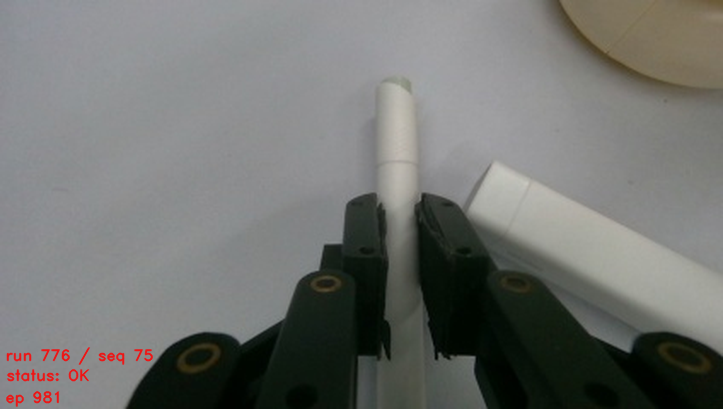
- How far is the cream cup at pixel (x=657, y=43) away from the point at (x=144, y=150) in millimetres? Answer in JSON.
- {"value_mm": 168}
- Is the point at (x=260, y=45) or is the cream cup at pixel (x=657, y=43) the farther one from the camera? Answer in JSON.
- {"value": "point at (x=260, y=45)"}
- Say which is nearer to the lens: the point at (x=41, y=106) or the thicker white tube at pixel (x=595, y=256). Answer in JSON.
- {"value": "thicker white tube at pixel (x=595, y=256)"}
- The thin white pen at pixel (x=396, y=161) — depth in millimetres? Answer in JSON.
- {"value_mm": 99}
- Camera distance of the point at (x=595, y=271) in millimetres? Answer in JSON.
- {"value_mm": 95}
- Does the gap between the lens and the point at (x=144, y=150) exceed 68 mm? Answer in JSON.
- {"value": true}
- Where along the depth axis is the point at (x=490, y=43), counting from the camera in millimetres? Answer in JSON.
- {"value_mm": 136}
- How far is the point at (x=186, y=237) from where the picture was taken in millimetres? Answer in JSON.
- {"value_mm": 119}
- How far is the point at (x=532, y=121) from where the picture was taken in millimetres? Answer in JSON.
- {"value_mm": 128}
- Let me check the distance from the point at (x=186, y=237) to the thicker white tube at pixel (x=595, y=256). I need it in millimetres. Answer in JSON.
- {"value_mm": 120}
